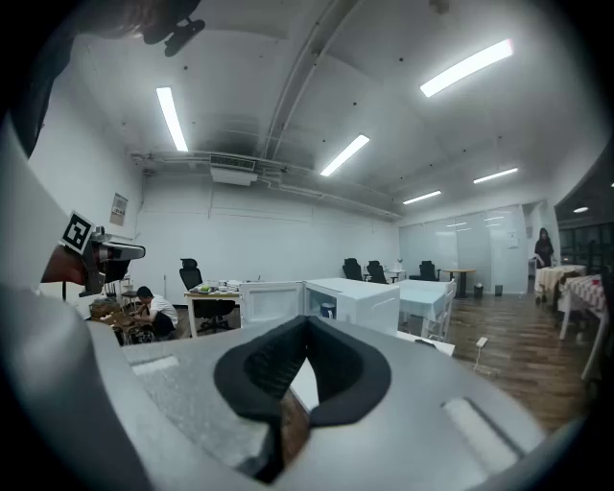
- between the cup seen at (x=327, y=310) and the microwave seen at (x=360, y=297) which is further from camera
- The more distant is the cup.
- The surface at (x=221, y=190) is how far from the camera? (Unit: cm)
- It's roughly 316.3 centimeters from the lens.
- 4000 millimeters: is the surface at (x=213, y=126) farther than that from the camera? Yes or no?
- No
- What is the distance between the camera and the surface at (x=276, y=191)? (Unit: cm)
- The camera is 378.5 centimeters from the surface at (x=276, y=191).
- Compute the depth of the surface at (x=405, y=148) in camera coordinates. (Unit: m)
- 2.877 meters.
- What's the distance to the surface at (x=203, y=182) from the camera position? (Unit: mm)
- The camera is 2990 millimeters from the surface at (x=203, y=182).
